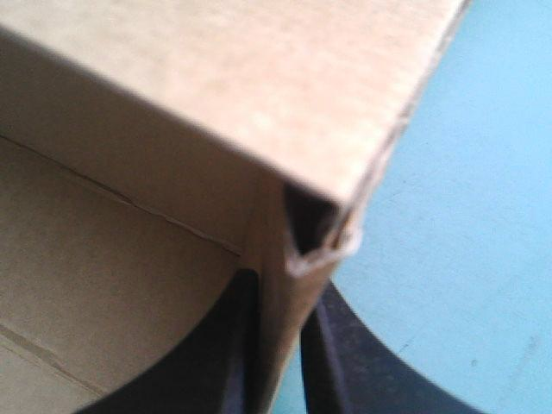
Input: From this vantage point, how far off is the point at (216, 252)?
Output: 249 millimetres
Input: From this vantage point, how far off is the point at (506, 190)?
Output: 298 millimetres
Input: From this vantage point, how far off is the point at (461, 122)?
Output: 324 millimetres
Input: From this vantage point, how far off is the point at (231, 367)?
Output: 72 millimetres
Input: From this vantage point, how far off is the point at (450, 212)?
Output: 286 millimetres
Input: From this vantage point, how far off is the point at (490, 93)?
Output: 340 millimetres
